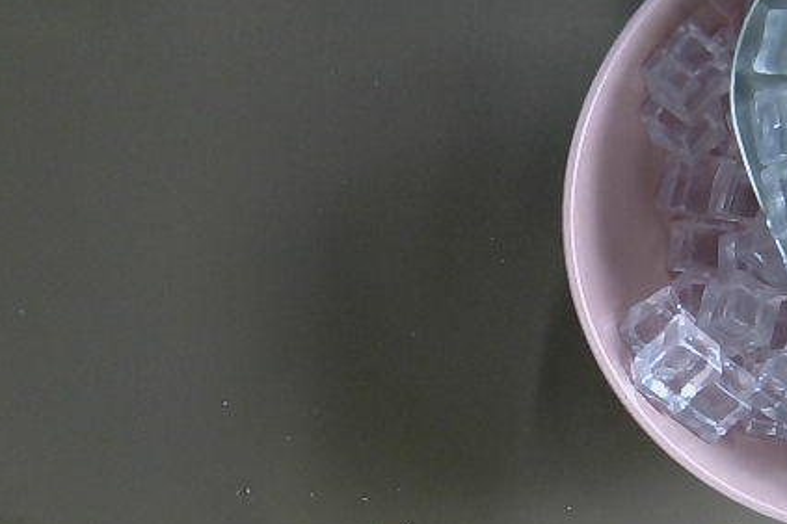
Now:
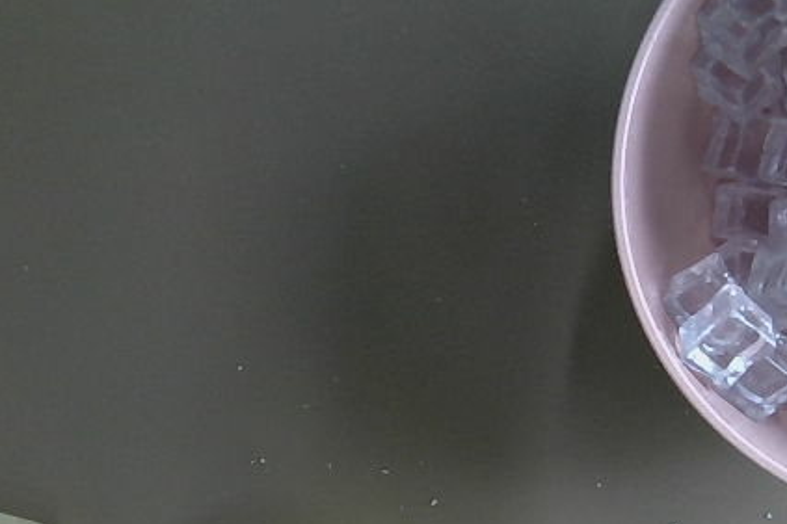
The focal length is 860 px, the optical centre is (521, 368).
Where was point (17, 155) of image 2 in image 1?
[13, 205]
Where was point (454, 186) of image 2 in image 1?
[426, 227]
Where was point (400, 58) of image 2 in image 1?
[373, 108]
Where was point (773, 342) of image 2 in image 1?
[719, 369]
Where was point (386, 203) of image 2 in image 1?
[362, 244]
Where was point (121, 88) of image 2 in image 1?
[111, 141]
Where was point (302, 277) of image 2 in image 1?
[283, 315]
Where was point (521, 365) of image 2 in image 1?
[493, 394]
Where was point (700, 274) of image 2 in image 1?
[654, 305]
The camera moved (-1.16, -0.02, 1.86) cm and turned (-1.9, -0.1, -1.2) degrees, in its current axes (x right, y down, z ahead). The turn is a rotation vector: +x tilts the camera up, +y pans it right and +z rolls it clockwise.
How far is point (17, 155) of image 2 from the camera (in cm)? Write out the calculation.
Match in image 1: (13, 205)
Lens distortion: small
Corrected for the turn = (13, 205) rotated by (1.9, 0.1, 1.2) degrees = (15, 165)
Parallax in y = 165 - 155 = 10 px
Pixels from centre = 165 - 368 = -203 px
Depth = (focal length × move down - pixels from centre × move ahead) / parallax = (860 × (-0.02) - (-203) × 1.86) / 10 = (-17.2 - (-377.58)) / 10 = 360.38 / 10 = 36.0 cm
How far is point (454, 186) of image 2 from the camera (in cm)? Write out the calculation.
Match in image 1: (426, 227)
Lens distortion: small
Corrected for the turn = (426, 227) rotated by (1.9, 0.1, 1.2) degrees = (430, 196)
Parallax in x = 430 - 454 = -24 px
Pixels from centre = 430 - 521 = -91 px
Depth = (focal length × move right - pixels from centre × move ahead) / parallax = (860 × (-1.16) - (-91) × 1.86) / (-24) = (-997.6 - (-169.26)) / (-24) = -828.34 / (-24) = 34.5 cm
